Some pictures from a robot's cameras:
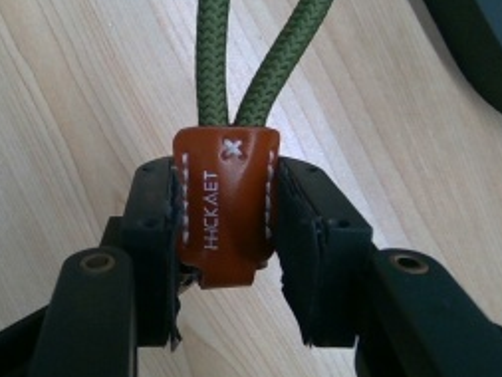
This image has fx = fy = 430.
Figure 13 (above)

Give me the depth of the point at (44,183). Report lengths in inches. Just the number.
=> 8
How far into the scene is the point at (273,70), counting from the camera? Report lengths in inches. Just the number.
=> 3
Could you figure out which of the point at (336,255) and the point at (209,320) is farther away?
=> point at (209,320)
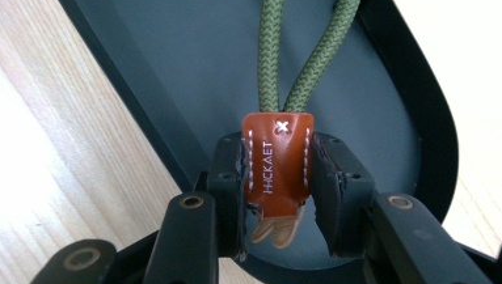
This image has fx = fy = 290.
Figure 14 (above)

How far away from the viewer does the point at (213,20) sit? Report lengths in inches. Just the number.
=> 7
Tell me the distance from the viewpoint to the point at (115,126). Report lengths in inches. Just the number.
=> 7
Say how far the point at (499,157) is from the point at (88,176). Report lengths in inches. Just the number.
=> 11
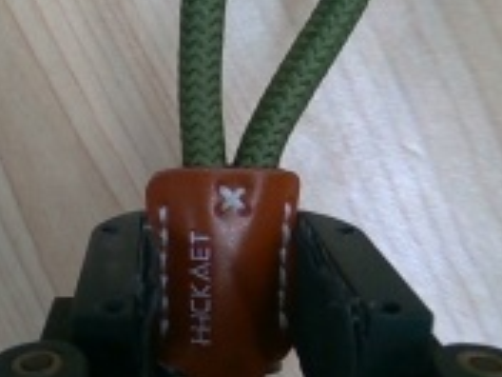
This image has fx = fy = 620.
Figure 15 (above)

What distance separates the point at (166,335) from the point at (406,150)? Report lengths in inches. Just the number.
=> 3
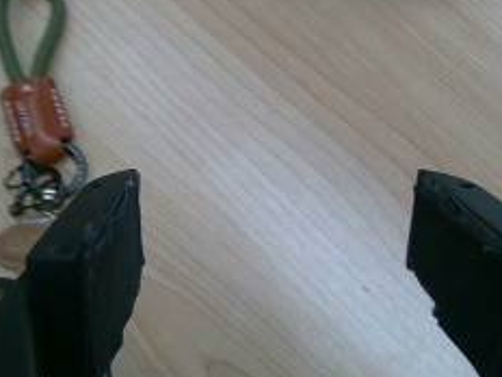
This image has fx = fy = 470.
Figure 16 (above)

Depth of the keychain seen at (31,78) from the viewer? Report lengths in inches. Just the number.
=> 8
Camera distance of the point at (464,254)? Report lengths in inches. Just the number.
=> 3
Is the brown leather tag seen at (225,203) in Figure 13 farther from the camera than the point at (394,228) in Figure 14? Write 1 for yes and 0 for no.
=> 1
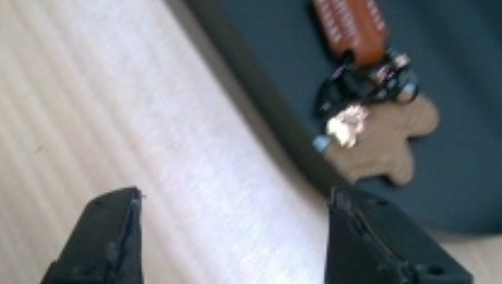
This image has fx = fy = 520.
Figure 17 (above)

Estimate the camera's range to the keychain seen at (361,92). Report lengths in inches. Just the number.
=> 9
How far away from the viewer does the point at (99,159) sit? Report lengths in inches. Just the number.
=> 8
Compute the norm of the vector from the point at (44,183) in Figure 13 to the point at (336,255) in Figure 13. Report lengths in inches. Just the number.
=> 7
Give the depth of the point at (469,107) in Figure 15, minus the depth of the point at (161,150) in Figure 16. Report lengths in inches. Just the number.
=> -3
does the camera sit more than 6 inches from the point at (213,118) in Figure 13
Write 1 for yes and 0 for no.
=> 0
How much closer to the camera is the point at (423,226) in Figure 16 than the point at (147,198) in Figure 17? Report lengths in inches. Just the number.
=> 4
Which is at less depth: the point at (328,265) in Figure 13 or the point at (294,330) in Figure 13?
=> point at (328,265) in Figure 13
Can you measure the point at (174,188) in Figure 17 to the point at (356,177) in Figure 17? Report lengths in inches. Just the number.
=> 3
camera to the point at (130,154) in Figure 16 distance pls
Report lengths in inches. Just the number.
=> 8
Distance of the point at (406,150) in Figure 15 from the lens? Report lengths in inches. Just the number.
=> 6
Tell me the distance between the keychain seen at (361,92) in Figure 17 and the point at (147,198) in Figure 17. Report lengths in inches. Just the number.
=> 4
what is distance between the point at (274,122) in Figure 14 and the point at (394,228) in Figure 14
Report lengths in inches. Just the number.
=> 2
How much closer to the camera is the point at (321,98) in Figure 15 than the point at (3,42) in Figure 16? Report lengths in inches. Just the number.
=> 3
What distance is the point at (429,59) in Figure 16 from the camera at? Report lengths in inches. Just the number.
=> 9
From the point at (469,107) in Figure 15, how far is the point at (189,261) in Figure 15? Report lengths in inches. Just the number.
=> 3
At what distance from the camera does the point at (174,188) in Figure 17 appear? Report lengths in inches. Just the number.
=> 8
